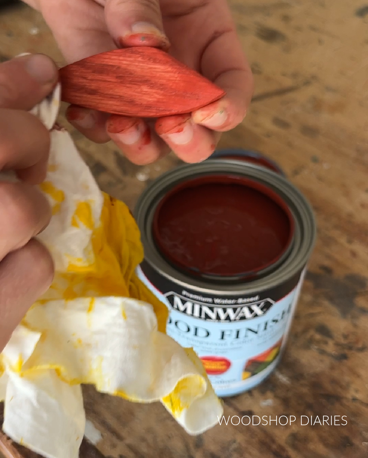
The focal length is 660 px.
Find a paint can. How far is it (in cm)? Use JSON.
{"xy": [224, 263], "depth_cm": 38.6}
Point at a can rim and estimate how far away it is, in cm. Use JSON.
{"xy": [238, 169], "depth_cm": 42.4}
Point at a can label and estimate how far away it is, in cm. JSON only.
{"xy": [229, 329], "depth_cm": 38.5}
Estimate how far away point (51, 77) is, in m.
0.307
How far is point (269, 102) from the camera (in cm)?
60.2
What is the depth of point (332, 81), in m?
0.626
